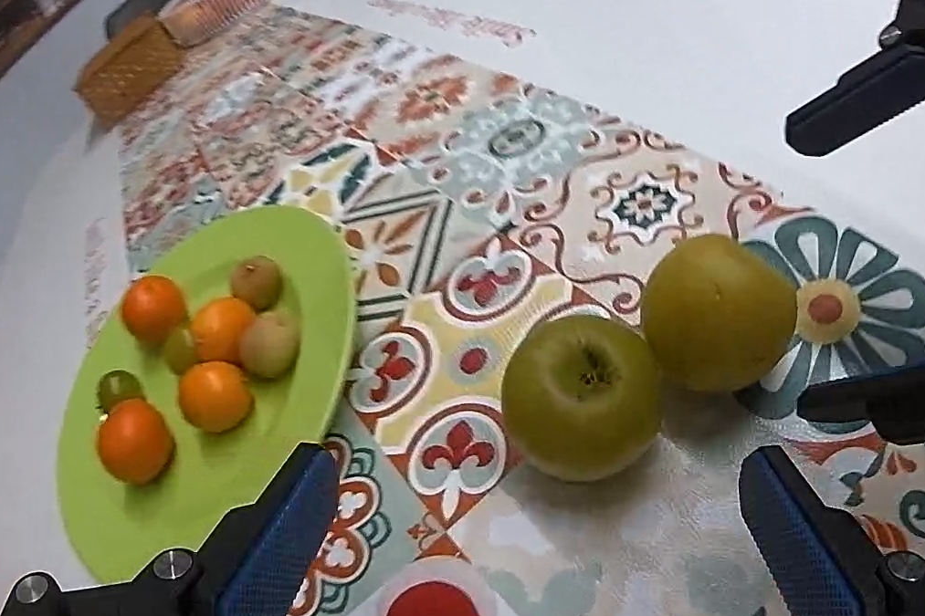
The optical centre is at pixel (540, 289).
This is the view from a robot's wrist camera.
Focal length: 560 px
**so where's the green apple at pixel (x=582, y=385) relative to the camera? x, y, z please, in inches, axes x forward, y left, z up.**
(6.0, -0.5, -0.9)

